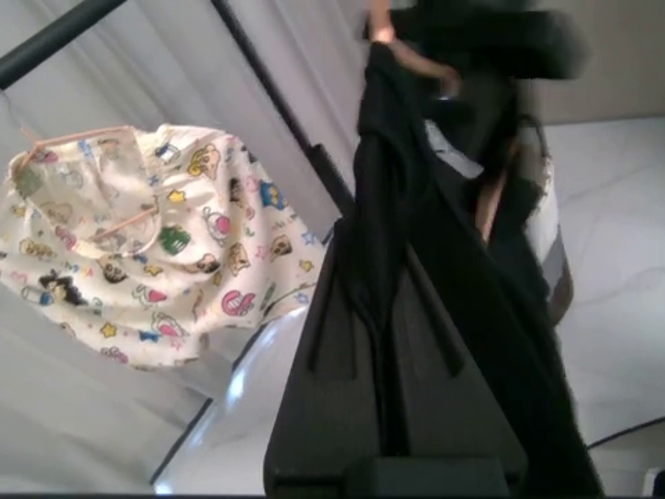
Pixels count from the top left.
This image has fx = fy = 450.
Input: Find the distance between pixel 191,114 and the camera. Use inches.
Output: approx. 52.6 inches
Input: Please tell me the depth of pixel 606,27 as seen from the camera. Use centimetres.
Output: approx. 145.5 centimetres
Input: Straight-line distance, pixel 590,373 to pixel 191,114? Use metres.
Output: approx. 1.285 metres
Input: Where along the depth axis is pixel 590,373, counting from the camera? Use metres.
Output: approx. 1.103 metres
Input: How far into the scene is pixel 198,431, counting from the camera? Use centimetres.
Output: approx. 151.3 centimetres
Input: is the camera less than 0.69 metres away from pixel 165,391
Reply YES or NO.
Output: NO
